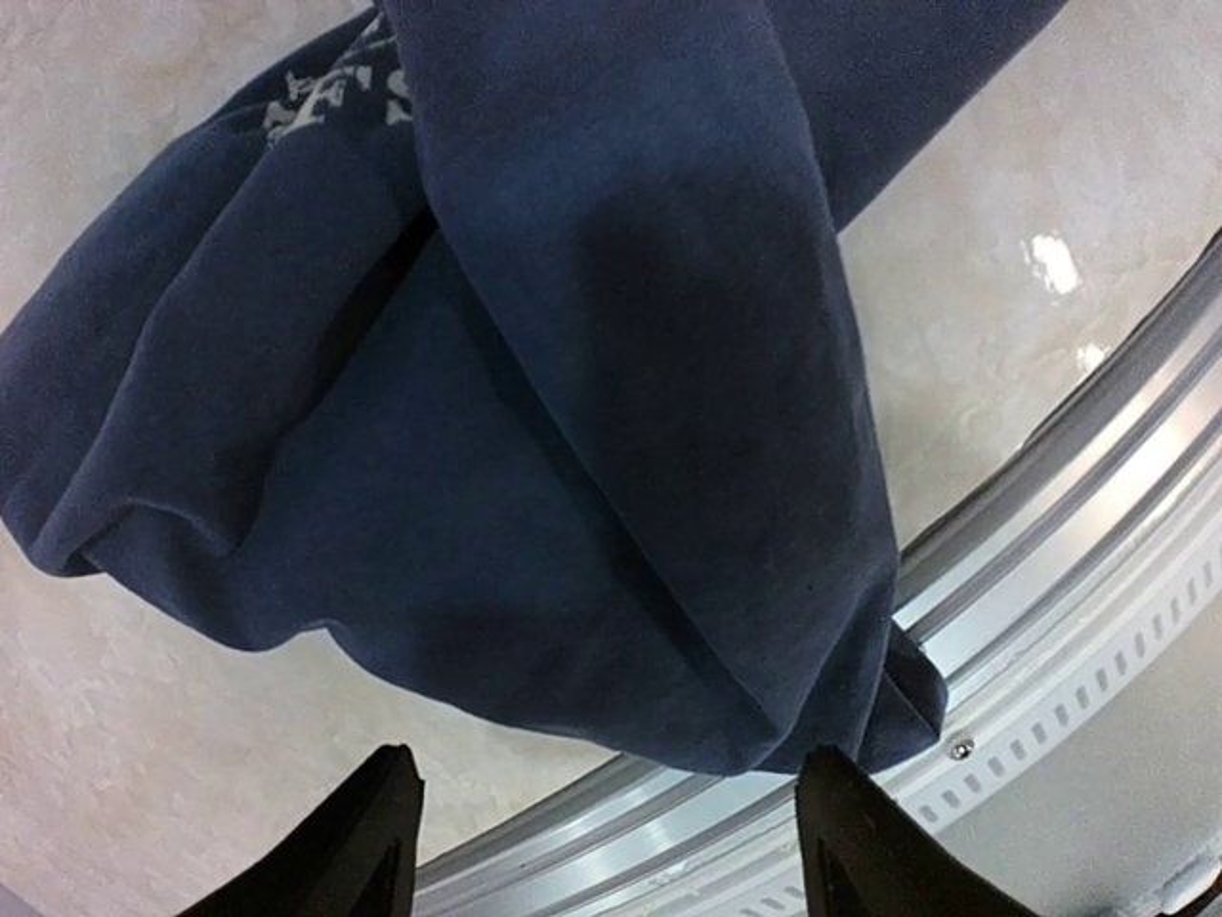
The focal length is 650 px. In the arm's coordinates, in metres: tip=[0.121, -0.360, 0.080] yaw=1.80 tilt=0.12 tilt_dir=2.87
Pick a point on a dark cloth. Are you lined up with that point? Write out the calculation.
Dark cloth: at (451, 362)
Spot straight below the gripper: (597, 634)
Gap right in the image ≈ -0.024 m
Gap up in the image ≈ 0.059 m
Image right, in the arm's axes = (cos(yaw), sin(yaw)) = (cos(1.80), sin(1.80)) = (-0.227, 0.974)
Image up, in the arm's axes = (-sin(yaw), cos(yaw)) = (-0.974, -0.227)
Move = gap right * image right + gap up * image up = -0.024 * (-0.227, 0.974) + 0.059 * (-0.974, -0.227) = (-0.052, -0.037) m
Goal = tip + move = (0.121, -0.360) + (-0.052, -0.037) = (0.069, -0.397) m
Distance to move = sqrt((-0.052)^2 + (-0.037)^2) = 0.064 m
Lined up (within 0.02 m)? 0.064 >= 0.02, so no
